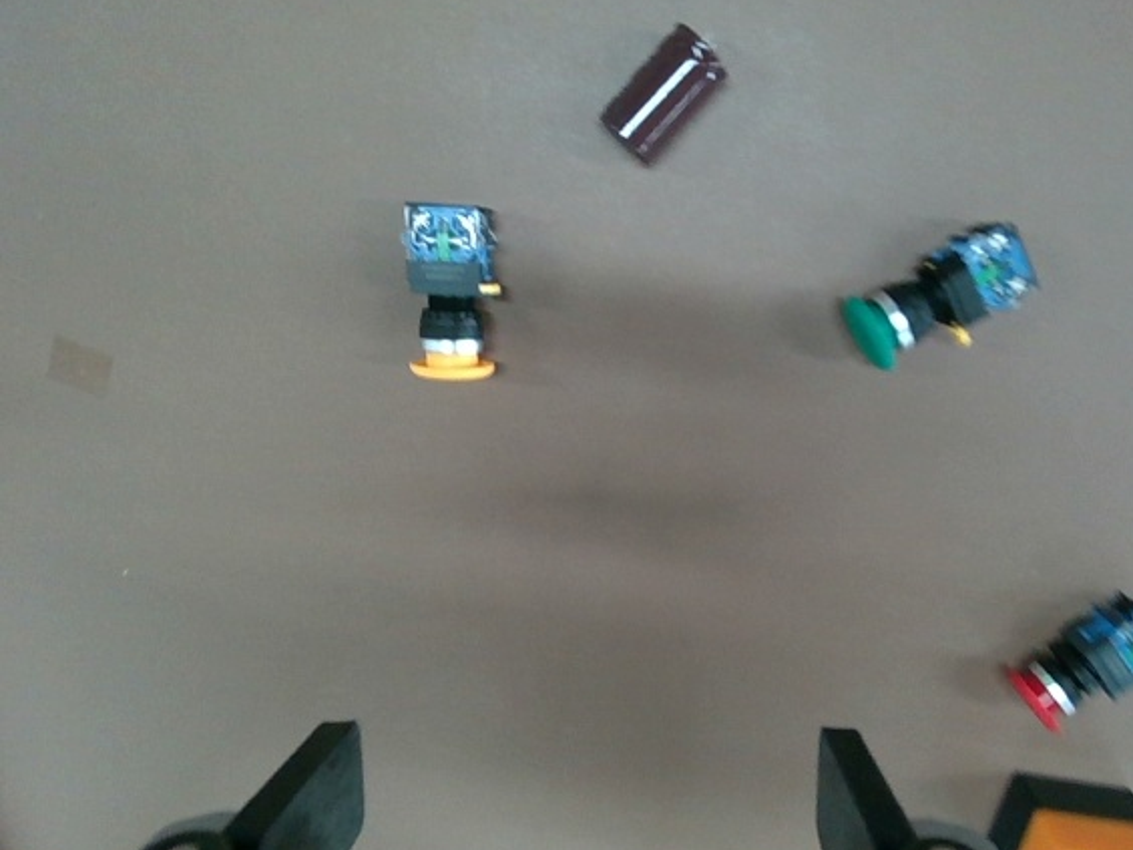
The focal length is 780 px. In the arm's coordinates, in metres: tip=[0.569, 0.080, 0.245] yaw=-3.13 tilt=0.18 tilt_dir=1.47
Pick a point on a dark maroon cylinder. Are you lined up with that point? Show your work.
Dark maroon cylinder: pixel (680, 77)
Where the gripper would land: (631, 438)
Offset right in the picture ≈ 0.024 m
Offset up in the picture ≈ 0.163 m
Picture right, in the arm's axes = (cos(yaw), sin(yaw)) = (cos(-3.13), sin(-3.13)) = (-1.000, -0.012)
Picture up, in the arm's axes = (-sin(yaw), cos(yaw)) = (0.012, -1.000)
Move = offset right × picture right + offset up × picture up = 0.024 × (-1.000, -0.012) + 0.163 × (0.012, -1.000) = (-0.022, -0.163) m
New position = tip + move = (0.569, 0.080) + (-0.022, -0.163) = (0.547, -0.083) m
Length of the move = √((-0.022)² + (-0.163)²) = 0.164 m
Lined up (within 0.02 m)? 0.164 ≥ 0.02, so no
